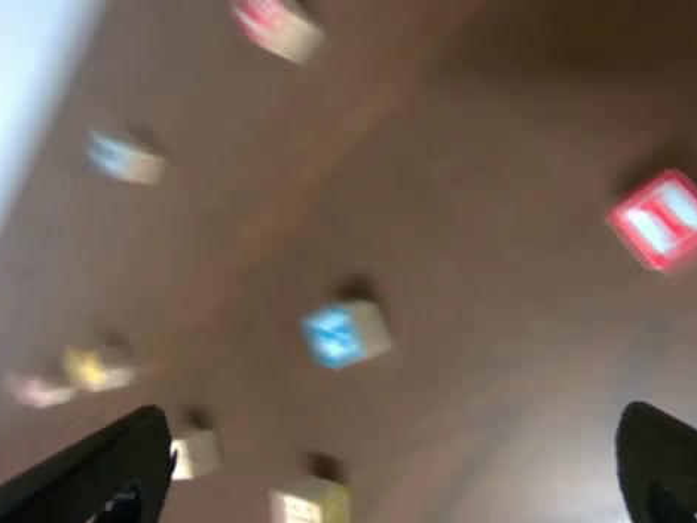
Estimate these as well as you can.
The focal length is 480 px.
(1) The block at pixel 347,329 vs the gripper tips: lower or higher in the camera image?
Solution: higher
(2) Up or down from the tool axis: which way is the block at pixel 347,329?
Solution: down
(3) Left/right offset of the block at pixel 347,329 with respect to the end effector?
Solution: 2.3 centimeters left
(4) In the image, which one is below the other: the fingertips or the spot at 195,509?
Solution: the spot at 195,509
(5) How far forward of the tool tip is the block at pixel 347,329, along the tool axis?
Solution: approx. 16.4 centimeters
